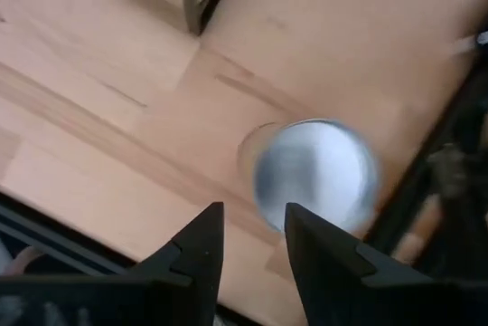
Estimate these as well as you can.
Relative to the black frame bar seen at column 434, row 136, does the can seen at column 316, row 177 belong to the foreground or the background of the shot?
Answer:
The foreground.
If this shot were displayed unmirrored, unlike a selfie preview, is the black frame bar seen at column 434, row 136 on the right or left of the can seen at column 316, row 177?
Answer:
Right.
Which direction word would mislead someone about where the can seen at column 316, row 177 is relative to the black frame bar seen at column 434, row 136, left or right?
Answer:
Right.
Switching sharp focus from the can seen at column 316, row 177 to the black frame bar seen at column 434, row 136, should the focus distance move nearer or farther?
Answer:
Farther.
